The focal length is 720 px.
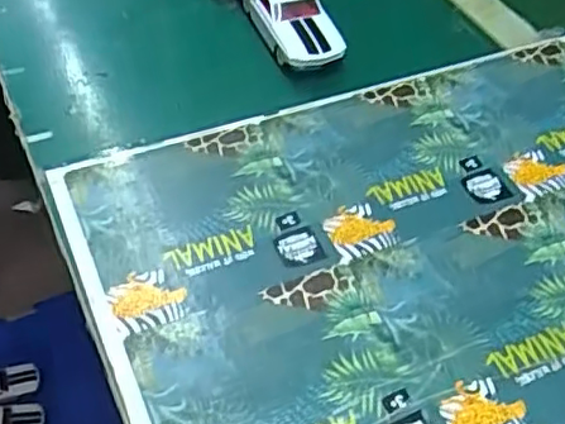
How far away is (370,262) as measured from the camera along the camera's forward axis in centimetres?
45.3

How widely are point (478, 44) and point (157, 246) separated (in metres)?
0.336

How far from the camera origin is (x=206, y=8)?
2.127 feet

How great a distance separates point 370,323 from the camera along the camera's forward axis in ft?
1.391

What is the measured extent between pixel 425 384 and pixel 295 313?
85 millimetres

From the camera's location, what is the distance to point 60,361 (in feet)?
3.836

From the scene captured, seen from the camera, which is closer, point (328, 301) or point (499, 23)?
point (328, 301)

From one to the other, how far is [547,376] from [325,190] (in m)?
0.184

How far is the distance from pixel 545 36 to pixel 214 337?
40.1cm

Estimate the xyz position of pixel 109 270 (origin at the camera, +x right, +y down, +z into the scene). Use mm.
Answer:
(-107, 36, 438)

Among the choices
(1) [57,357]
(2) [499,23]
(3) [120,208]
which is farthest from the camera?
(1) [57,357]

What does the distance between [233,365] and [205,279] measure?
62 millimetres

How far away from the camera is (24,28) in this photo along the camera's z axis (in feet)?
2.015

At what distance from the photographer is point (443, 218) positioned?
48.1cm

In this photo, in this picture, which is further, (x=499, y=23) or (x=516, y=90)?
(x=499, y=23)

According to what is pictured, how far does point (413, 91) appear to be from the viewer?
0.566m

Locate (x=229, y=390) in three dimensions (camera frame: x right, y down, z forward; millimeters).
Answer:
(-29, 98, 392)

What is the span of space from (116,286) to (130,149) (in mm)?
120

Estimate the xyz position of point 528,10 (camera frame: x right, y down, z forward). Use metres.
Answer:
(0.257, -0.209, 0.755)

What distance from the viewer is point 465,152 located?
0.525m

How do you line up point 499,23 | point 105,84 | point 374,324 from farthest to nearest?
point 499,23 → point 105,84 → point 374,324

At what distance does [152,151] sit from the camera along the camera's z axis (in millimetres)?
512
